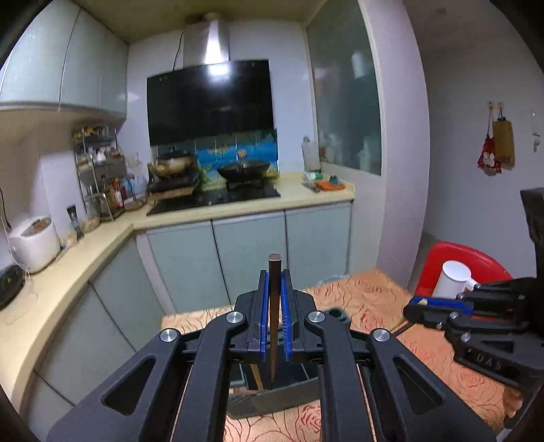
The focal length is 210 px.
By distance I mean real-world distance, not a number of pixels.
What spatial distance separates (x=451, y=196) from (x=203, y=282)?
7.360 feet

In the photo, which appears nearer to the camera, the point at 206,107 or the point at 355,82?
the point at 355,82

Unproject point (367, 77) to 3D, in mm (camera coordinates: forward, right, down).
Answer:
(697, 433, -668)

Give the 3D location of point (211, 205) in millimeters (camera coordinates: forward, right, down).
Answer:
(1031, -306, -104)

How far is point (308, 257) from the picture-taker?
1.165 meters

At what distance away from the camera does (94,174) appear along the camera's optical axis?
0.829 m

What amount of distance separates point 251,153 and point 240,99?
0.403m

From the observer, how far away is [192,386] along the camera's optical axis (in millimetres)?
44

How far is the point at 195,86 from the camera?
3.509 ft

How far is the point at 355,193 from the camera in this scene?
104.7 cm

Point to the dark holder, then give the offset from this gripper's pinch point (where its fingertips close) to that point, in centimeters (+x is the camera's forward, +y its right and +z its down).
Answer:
(282, 397), offset (9.0, 1.6, 20.6)

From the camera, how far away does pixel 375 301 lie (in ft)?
1.559

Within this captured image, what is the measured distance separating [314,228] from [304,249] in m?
0.128

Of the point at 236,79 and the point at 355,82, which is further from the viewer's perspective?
the point at 236,79

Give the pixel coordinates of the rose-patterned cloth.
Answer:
(368, 300)

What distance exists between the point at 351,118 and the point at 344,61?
0.343 m

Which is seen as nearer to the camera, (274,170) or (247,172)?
(247,172)

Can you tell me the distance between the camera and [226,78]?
1.088m

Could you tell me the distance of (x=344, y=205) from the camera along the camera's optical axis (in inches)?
42.71

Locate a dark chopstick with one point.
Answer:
(273,317)
